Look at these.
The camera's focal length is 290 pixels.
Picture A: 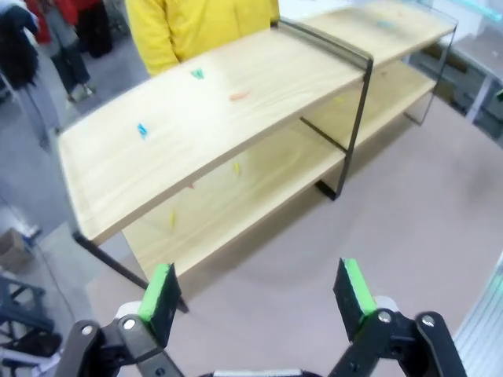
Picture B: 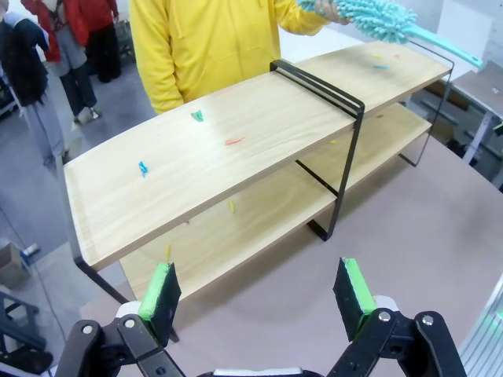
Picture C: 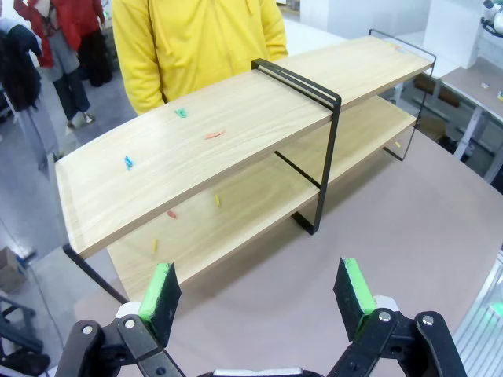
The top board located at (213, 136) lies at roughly 38 centimetres from the camera.
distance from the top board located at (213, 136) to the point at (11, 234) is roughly 244 centimetres
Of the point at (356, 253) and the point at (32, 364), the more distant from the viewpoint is the point at (32, 364).
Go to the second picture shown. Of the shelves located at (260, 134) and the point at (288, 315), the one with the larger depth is the point at (288, 315).
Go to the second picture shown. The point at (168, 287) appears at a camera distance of 13 centimetres.
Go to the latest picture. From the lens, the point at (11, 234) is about 177 centimetres away.
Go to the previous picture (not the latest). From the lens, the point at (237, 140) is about 37 centimetres away.
